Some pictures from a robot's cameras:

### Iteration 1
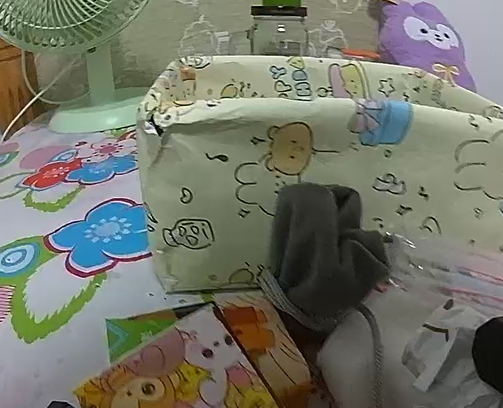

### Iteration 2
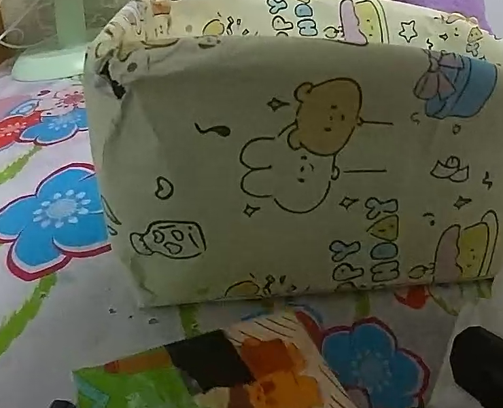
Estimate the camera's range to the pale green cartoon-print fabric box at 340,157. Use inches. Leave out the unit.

4.6

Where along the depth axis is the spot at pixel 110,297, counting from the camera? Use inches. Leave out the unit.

6.2

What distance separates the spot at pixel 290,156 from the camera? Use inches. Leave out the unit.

4.5

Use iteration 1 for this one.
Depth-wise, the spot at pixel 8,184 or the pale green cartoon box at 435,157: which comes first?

pale green cartoon box at 435,157

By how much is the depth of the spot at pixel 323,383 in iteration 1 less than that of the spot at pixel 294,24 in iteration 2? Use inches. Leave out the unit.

2.9

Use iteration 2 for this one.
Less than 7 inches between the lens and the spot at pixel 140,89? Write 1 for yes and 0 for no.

1

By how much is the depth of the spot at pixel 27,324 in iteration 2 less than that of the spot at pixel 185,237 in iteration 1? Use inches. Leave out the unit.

1.8

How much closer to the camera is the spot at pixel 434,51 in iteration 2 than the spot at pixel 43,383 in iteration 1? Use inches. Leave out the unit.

2.0

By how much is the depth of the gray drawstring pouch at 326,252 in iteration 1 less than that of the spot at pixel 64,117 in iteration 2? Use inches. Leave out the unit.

6.4

